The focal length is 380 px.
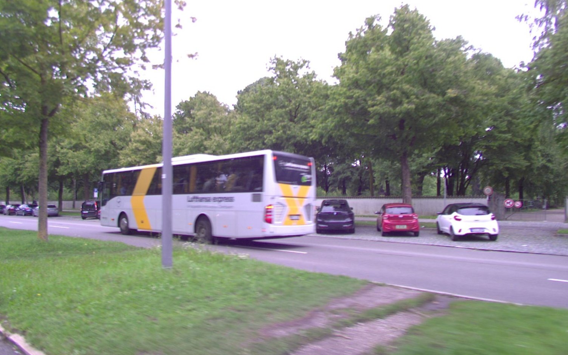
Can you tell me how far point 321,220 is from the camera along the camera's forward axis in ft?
37.7

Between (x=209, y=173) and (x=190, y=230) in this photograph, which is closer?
(x=190, y=230)

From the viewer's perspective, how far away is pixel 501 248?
1356cm

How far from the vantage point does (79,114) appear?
12771mm

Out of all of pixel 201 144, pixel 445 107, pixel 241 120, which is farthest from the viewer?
pixel 201 144

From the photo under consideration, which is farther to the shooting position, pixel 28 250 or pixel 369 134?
pixel 369 134

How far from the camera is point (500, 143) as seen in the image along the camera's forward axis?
102 ft

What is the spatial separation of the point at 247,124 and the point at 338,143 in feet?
20.3

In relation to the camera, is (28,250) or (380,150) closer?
(28,250)

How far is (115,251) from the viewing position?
1020cm

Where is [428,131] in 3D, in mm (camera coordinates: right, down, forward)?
(7776, -2371, 20770)

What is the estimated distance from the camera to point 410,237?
17.1 meters

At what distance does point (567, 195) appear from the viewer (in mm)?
25739

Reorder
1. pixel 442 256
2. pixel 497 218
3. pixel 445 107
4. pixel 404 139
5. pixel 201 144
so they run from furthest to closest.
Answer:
1. pixel 201 144
2. pixel 404 139
3. pixel 445 107
4. pixel 497 218
5. pixel 442 256

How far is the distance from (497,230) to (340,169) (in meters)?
7.36

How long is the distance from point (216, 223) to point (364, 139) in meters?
12.0

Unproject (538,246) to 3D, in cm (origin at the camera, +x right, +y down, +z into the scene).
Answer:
(900, 240, 1358)

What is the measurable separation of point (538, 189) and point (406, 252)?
2903 inches

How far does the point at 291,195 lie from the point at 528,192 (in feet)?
253

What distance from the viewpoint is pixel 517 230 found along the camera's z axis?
18554 mm

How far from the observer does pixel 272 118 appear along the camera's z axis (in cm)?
2460

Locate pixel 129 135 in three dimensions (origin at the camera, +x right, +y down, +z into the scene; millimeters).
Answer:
(-16059, -4194, 38910)

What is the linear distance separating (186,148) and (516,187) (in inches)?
2214
